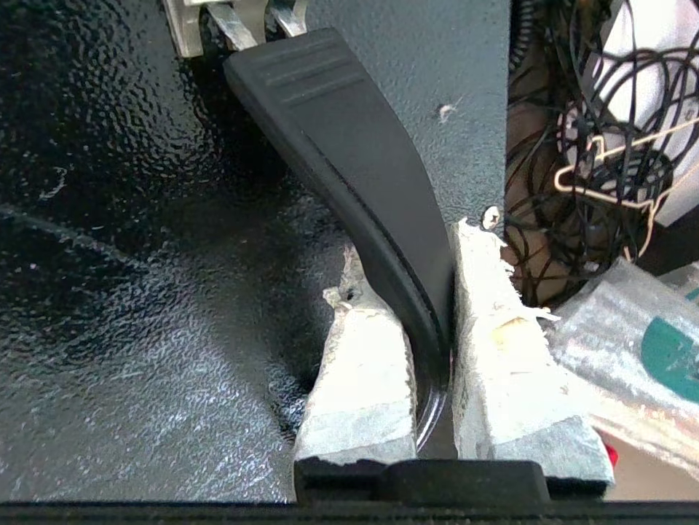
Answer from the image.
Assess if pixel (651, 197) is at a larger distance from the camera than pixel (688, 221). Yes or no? no
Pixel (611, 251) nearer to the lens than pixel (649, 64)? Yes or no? no
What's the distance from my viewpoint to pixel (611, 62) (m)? Estimated at 0.557 m.
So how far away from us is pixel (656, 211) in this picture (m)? 0.716 m or so.
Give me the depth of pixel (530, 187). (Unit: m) 0.617 m or so.
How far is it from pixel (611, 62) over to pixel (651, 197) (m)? I'd say 0.212 m.
